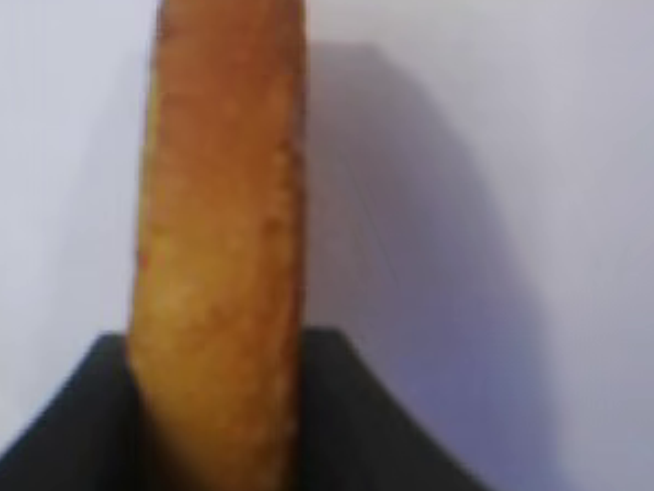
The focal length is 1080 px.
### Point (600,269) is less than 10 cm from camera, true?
No.

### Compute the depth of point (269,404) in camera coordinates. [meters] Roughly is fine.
0.10 m, roughly.

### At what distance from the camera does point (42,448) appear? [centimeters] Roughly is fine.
About 9 cm.

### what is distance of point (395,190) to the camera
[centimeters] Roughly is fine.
I'd say 18 cm.

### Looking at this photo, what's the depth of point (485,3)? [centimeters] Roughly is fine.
Maybe 18 cm.

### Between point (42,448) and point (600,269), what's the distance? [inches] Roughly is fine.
I'd say 4 in.

